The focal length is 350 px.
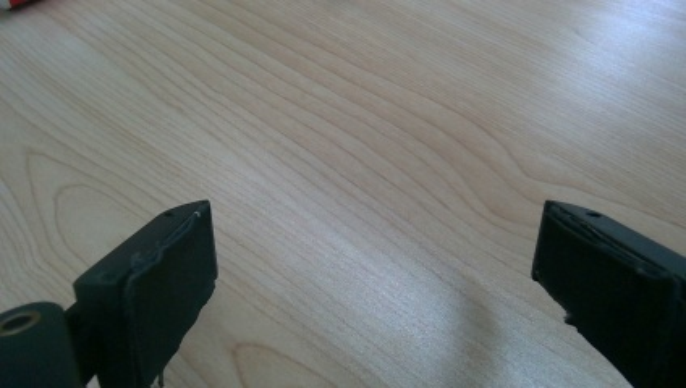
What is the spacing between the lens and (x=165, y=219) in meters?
0.08

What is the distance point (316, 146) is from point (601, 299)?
0.11 metres

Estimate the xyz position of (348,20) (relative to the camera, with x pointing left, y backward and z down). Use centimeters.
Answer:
(-0.4, -20.0, -9.9)

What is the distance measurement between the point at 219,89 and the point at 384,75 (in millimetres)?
82

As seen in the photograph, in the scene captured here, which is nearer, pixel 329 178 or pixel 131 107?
pixel 329 178

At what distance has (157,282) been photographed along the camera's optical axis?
0.217 feet

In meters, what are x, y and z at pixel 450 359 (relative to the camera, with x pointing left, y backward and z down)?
(-0.034, -0.110, 0.052)

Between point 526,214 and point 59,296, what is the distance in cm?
17.2

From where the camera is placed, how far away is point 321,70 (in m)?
0.18

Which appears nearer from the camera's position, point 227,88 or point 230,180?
point 230,180

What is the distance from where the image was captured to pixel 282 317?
117 millimetres

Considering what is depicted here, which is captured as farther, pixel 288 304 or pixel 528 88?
pixel 528 88

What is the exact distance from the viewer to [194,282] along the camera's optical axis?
80 mm

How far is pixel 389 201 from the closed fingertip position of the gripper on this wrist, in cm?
2.9

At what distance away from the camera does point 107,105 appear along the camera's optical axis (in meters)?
0.17

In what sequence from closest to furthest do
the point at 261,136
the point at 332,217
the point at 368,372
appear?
the point at 368,372 < the point at 332,217 < the point at 261,136

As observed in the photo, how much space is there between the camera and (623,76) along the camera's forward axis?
0.576 feet

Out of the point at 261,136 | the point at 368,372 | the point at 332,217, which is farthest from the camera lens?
the point at 261,136

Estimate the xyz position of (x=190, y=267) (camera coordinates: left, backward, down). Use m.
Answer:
(0.034, -0.078, 0.016)

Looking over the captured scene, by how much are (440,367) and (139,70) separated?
192 mm

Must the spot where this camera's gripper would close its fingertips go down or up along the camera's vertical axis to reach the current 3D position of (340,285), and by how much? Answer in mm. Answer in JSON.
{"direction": "down", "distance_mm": 25}

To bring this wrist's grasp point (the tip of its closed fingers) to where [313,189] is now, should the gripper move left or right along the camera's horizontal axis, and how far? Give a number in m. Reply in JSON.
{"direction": "left", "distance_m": 0.021}

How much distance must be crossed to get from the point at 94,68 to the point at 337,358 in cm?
18.5

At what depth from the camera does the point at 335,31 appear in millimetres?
195

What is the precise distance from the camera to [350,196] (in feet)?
0.46

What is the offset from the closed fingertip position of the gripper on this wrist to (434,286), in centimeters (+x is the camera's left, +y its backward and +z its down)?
(-2.3, -0.9, 2.6)
